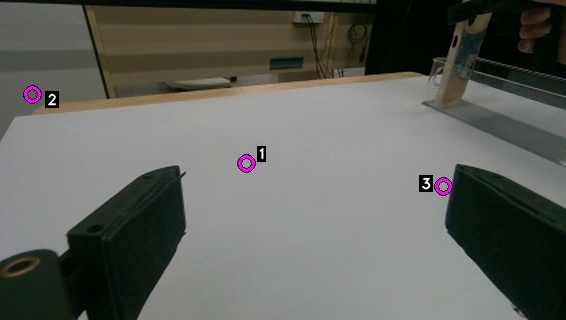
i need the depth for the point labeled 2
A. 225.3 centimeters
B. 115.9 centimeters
B. 115.9 centimeters
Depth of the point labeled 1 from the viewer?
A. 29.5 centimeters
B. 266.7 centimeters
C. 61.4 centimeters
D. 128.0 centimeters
A. 29.5 centimeters
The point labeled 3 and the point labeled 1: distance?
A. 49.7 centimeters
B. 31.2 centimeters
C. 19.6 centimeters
C. 19.6 centimeters
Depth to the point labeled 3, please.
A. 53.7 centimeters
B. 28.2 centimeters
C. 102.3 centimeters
B. 28.2 centimeters
